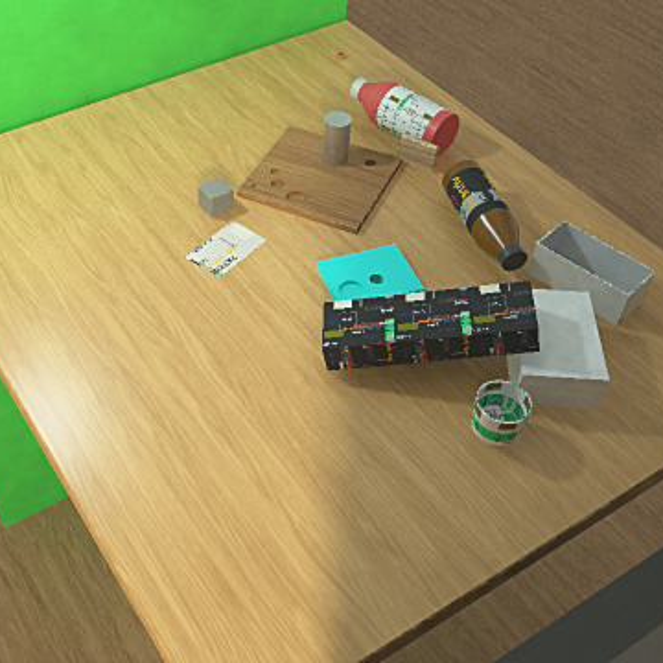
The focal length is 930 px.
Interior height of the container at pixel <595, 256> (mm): 45 mm
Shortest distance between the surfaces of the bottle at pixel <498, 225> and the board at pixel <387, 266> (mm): 86 mm
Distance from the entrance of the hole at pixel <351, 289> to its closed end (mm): 4 mm
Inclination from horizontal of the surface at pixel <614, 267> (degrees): 90°
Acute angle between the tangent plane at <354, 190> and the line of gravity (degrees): 90°
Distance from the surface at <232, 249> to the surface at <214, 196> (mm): 72 mm
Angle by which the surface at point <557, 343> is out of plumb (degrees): 90°
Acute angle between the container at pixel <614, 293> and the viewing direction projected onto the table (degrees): 51°
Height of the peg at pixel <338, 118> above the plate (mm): 61 mm
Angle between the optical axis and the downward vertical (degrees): 43°
